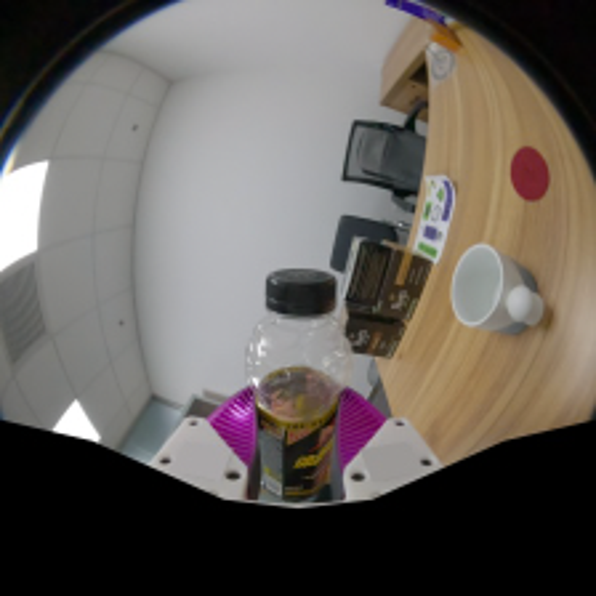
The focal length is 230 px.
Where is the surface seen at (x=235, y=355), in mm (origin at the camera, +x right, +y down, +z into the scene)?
(-605, 552, 2095)

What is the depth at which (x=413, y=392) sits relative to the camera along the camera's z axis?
401 mm

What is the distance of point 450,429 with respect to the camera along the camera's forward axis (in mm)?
250

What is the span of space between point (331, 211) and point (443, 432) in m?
1.578

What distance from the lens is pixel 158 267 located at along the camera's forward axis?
1829mm

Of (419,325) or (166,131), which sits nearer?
(419,325)

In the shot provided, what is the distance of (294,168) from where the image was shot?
1.506m

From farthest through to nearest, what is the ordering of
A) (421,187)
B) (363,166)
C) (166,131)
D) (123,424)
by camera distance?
(123,424) > (166,131) > (363,166) > (421,187)

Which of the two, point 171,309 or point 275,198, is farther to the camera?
point 171,309

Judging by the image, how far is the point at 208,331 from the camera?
6.638 ft

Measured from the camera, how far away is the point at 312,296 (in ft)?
0.324

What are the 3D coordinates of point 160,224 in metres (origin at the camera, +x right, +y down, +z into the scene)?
(-1.204, -0.625, 1.691)

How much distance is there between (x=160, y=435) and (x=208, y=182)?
260.6 centimetres

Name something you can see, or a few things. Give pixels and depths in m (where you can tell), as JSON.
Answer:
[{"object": "bottle", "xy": [296, 373], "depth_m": 0.098}, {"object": "white mug", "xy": [488, 288], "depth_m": 0.222}, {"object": "flat dark red disc", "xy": [528, 171]}, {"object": "curved wooden table", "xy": [480, 187], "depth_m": 0.266}]

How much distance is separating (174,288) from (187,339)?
0.524 m

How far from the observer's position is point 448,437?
0.812 feet

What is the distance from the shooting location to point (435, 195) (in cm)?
43.3

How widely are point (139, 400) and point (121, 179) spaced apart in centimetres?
241.2
